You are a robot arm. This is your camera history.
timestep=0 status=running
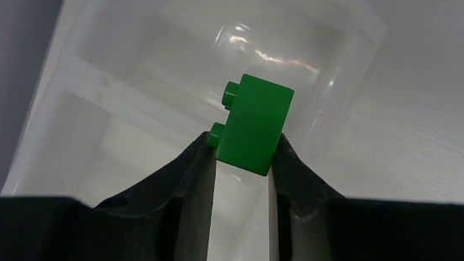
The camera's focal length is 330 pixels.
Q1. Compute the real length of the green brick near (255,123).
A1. about 3.4 cm

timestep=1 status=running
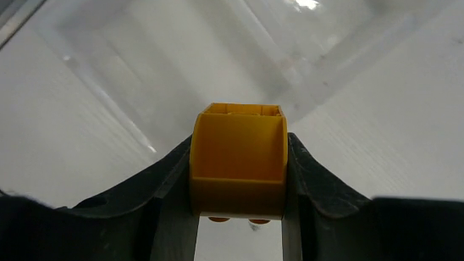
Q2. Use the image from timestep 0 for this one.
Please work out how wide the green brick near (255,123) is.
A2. about 2.1 cm

